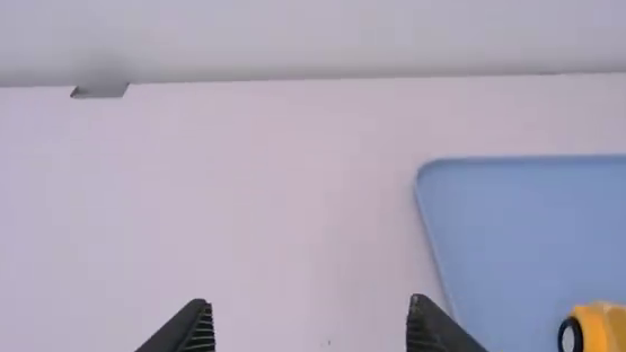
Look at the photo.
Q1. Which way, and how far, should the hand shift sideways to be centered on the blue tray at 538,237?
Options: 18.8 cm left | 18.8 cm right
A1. 18.8 cm right

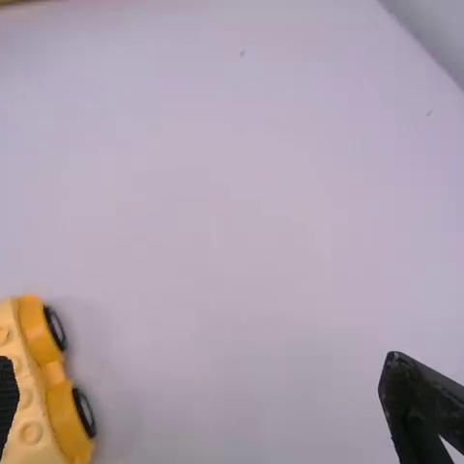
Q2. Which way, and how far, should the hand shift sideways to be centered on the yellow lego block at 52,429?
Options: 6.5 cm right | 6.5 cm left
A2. 6.5 cm left

